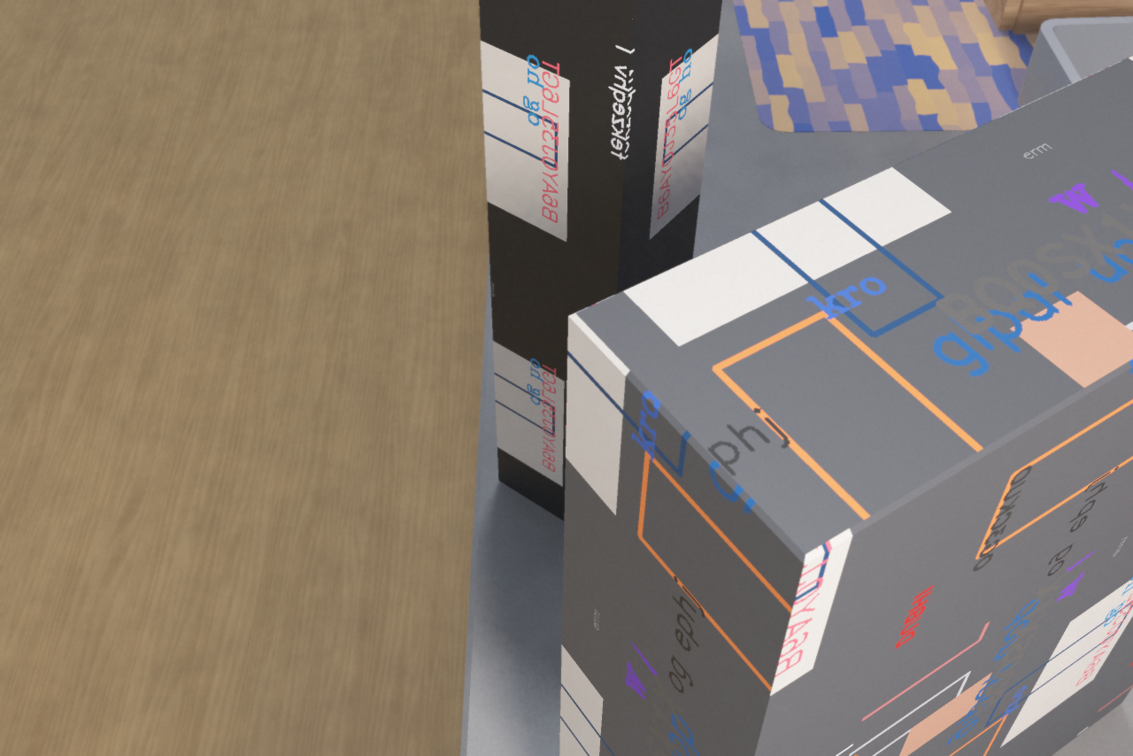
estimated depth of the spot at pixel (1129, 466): 23.3 cm
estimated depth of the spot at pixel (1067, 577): 25.8 cm
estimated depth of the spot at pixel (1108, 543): 26.0 cm
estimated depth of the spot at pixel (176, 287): 187.8 cm
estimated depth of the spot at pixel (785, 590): 18.1 cm
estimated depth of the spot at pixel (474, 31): 234.6 cm
